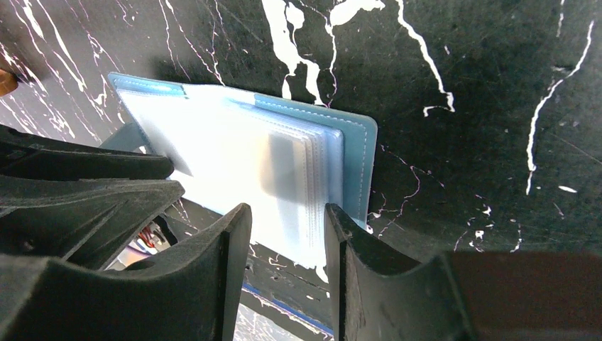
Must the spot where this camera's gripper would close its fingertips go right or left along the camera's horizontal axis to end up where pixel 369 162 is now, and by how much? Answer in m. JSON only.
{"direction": "right", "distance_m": 0.037}

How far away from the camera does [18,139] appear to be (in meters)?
0.155

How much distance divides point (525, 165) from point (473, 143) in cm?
1.7

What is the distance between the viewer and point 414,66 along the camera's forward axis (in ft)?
0.325

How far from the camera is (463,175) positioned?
11.3cm

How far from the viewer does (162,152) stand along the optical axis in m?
0.212

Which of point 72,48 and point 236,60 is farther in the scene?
point 72,48

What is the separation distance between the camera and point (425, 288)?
0.041m

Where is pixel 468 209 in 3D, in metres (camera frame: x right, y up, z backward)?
(0.066, -0.014, -0.120)

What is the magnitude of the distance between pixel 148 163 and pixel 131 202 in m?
0.031

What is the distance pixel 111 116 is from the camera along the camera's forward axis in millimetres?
247

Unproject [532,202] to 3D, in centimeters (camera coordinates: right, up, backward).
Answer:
(8.0, -1.0, -10.5)

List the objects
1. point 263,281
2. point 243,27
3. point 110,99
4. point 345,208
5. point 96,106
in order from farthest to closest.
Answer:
point 263,281 > point 96,106 > point 110,99 > point 345,208 > point 243,27

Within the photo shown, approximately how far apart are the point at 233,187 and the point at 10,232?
107mm

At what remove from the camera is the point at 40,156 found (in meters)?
0.159

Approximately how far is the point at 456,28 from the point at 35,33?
0.951 feet

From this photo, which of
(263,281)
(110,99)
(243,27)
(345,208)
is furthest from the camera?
(263,281)

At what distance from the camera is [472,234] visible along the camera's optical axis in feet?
0.414

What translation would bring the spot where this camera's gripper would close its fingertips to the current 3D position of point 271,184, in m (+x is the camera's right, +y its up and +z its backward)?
(-0.008, 0.012, -0.014)

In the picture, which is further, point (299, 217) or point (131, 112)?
point (131, 112)

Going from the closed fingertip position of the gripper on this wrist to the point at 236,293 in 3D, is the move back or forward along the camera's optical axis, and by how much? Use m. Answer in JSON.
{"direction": "back", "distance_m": 0.029}

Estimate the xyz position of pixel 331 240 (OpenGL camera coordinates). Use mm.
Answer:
(12, -26, -121)

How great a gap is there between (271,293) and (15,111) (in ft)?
1.327

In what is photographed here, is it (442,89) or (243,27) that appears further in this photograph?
(243,27)

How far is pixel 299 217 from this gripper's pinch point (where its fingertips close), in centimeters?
2.1

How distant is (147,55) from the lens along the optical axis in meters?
0.172

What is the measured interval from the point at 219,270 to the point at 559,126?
0.355 ft
